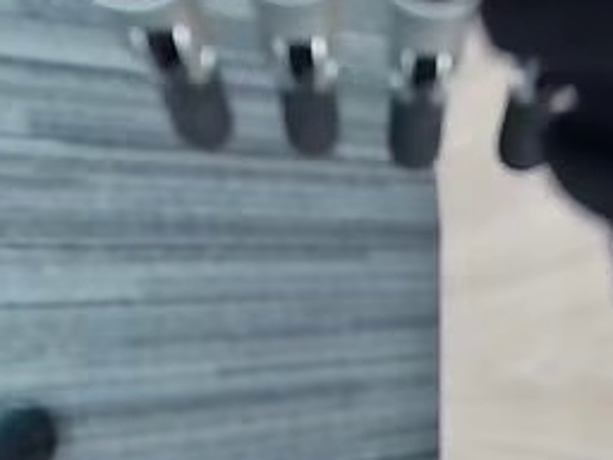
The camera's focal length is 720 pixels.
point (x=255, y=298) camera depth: 64.7 centimetres.
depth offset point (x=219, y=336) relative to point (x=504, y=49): 56.7 centimetres.
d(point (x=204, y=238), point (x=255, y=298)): 6.7 centimetres.
